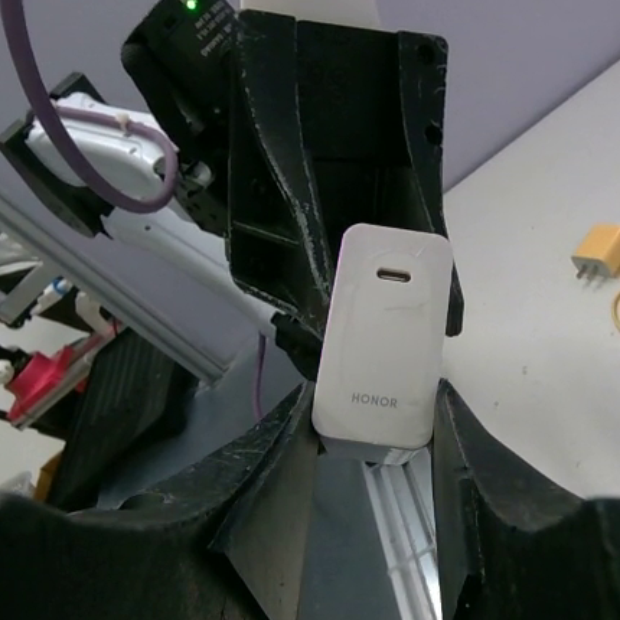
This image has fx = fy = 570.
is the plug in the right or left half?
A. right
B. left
A
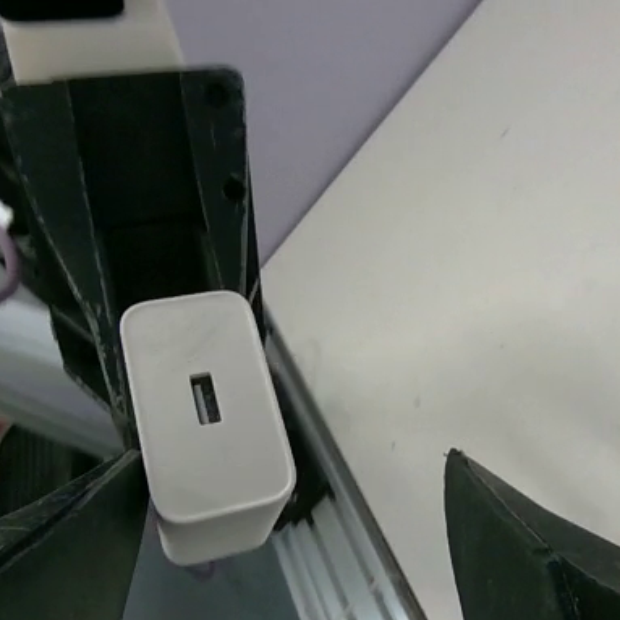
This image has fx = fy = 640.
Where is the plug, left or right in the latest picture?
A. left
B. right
A
